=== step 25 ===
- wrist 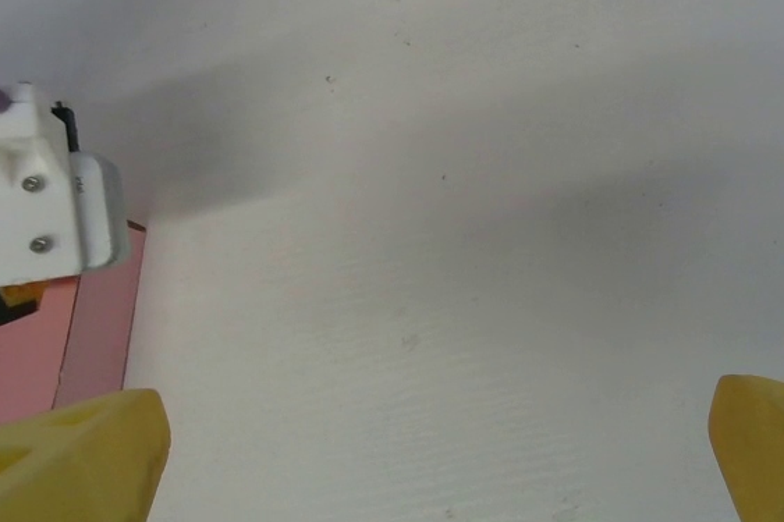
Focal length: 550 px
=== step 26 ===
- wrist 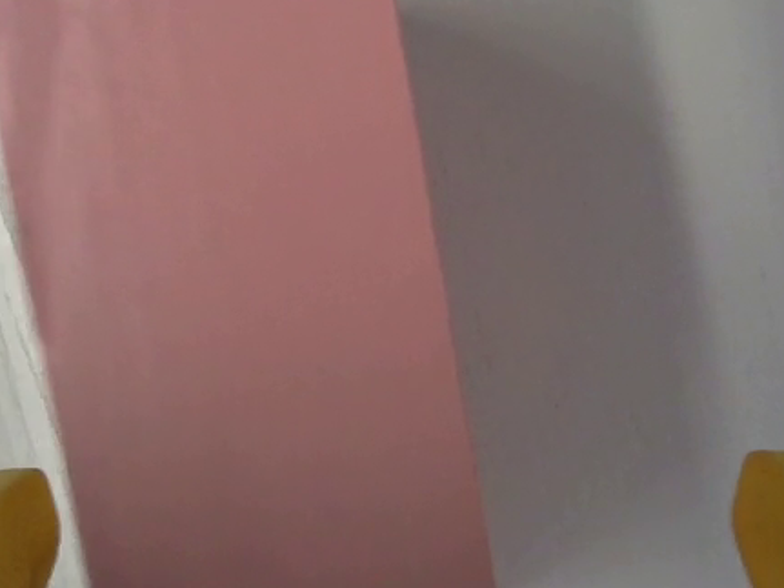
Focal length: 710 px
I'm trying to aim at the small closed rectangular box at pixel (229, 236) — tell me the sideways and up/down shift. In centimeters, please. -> 1.6 cm to the left; 4.1 cm up
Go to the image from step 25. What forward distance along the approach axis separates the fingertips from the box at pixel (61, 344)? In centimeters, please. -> 8.8 cm
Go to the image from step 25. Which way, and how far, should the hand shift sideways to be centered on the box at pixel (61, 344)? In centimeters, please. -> 13.8 cm to the left
